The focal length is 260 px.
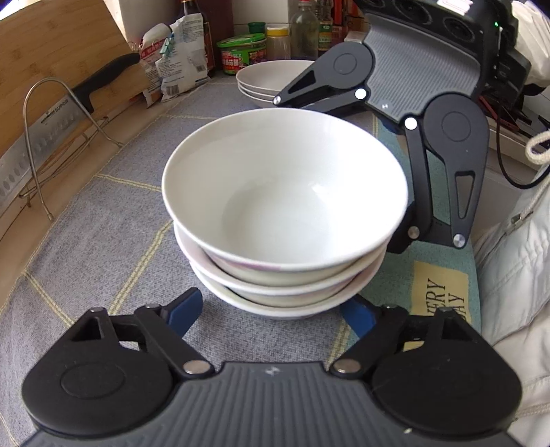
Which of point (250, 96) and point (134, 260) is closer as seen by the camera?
point (134, 260)

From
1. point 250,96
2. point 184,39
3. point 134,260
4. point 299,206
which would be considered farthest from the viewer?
point 184,39

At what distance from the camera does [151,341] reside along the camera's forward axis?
72 millimetres

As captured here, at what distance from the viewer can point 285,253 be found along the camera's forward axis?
0.129 metres

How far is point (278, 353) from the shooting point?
14.2 cm

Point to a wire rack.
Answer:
[66,138]

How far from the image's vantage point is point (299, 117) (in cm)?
14.0

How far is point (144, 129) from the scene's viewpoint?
1.088 feet

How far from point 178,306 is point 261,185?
8.3 cm

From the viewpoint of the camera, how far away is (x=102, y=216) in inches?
8.60

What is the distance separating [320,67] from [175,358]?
19.6cm

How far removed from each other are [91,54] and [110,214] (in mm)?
261

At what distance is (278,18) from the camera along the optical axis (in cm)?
45.4

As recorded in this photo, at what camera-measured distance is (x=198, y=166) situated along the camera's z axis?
0.127 meters

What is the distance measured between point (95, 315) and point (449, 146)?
188mm

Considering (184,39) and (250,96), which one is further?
(184,39)

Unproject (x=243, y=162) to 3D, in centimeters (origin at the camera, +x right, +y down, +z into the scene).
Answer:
(-1.7, -3.9, 14.5)

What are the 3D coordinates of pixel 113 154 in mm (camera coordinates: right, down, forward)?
(-220, -105, 295)
